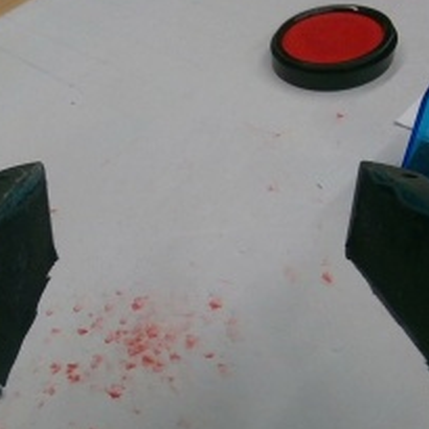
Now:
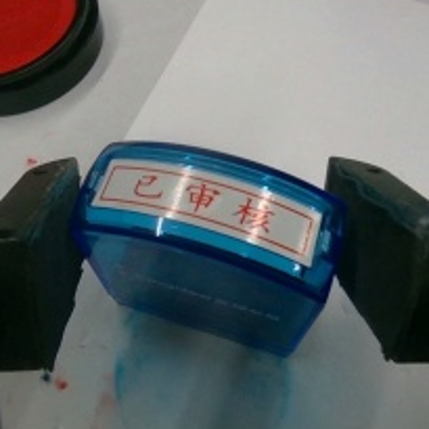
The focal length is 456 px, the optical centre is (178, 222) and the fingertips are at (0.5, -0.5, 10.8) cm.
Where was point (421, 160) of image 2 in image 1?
out of view
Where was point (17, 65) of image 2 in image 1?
[341, 60]
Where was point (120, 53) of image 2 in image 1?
[405, 67]
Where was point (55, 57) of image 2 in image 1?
[367, 59]
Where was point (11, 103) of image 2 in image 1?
[331, 82]
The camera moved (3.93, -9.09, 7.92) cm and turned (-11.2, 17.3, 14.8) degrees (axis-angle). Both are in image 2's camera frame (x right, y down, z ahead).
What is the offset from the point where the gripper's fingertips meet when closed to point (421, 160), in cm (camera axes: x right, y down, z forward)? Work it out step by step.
In image 1: out of view, so can't triangulate
Estimated depth ~ 14.2 cm
Right of the camera = (x - centre x) * depth / focal length = (421 - 178) * 14.2 / 456 = 7.6 cm
Down from the camera = (y - centre y) * depth / focal length = (160 - 222) * 14.2 / 456 = -1.9 cm
From the fingertips = (right, down, depth) - fingertips = (7.6, -1.9, 14.2) - (0.5, -0.5, 10.8) = (7.1, -1.4, 3.4) cm
Is that point where the fingertips would close? no
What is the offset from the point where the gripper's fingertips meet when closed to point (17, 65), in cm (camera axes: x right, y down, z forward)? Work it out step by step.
In image 1: (341, 60)
Lens distortion: small
Without the rotation = (341, 60) rotated by (11.2, -17.3, -14.8) degrees = (146, -60)
Parallax in x = 146 - 17 = 129 px
Pixels from centre = 146 - 178 = -32 px
Depth = (focal length * move right - pixels from centre * move ahead) / parallax = (456 * 3.93 - (-32) * 7.92) / 129 = (1792.08 - (-253.44)) / 129 = 2045.52 / 129 = 15.9 cm
Right of the camera = (x - centre x) * depth / focal length = (17 - 178) * 15.9 / 456 = -5.6 cm
Down from the camera = (y - centre y) * depth / focal length = (65 - 222) * 15.9 / 456 = -5.5 cm
From the fingertips = (right, down, depth) - fingertips = (-5.6, -5.5, 15.9) - (0.5, -0.5, 10.8) = (-6.1, -5.0, 5.1) cm
Is that point where the fingertips would close? no
